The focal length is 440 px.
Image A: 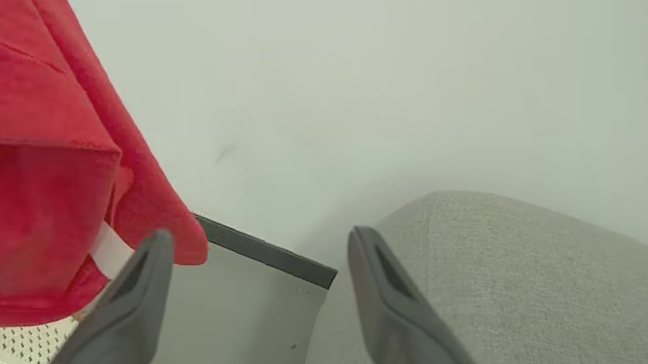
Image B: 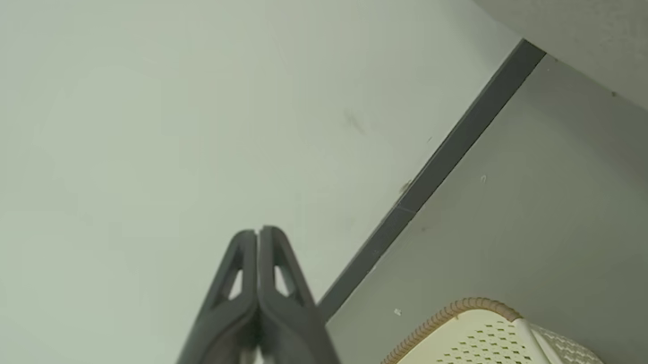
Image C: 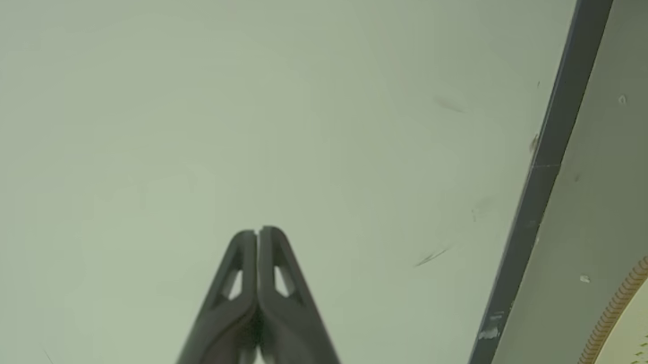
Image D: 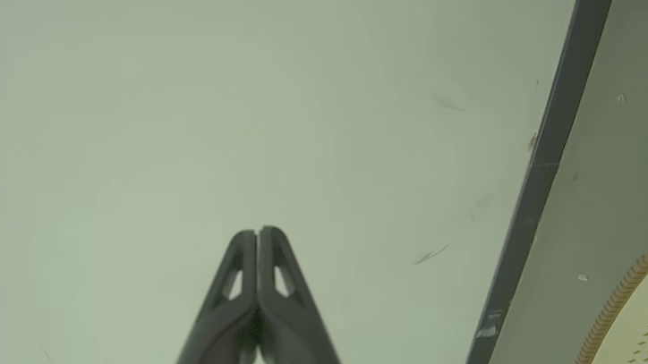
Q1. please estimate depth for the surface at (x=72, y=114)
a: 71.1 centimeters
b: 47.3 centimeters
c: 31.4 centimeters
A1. b

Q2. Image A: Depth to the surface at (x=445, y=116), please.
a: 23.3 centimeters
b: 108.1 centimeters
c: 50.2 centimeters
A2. c

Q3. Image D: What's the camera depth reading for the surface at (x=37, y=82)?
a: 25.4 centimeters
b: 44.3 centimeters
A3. b

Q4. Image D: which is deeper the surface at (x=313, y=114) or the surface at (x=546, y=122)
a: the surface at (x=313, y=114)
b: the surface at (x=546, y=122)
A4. b

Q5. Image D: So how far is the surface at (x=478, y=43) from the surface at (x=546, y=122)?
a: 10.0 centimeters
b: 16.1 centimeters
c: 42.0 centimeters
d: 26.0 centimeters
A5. b

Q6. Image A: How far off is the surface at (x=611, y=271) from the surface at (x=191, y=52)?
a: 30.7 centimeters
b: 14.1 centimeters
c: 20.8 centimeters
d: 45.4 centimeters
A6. d

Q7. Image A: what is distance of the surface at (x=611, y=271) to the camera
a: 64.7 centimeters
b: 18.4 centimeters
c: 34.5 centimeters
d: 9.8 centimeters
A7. c

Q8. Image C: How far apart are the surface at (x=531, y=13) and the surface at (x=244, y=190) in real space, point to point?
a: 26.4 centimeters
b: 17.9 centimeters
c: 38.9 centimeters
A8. c

